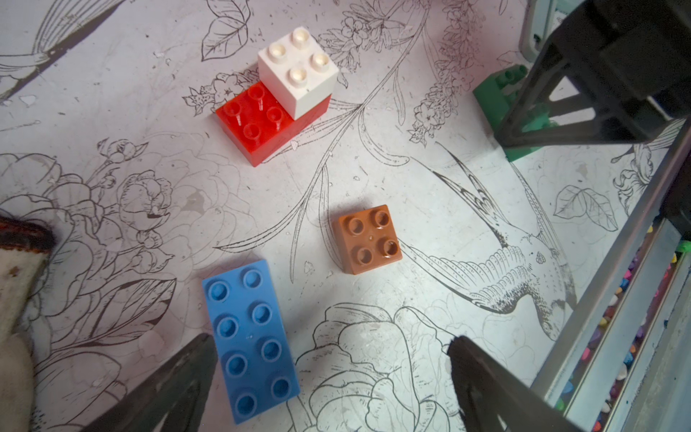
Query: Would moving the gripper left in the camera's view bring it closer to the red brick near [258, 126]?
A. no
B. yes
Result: B. yes
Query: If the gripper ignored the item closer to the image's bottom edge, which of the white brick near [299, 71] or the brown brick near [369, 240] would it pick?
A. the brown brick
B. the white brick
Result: B. the white brick
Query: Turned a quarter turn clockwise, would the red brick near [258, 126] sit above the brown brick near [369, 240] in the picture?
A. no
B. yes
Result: B. yes
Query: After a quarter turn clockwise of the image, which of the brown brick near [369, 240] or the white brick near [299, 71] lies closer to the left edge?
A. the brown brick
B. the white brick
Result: A. the brown brick
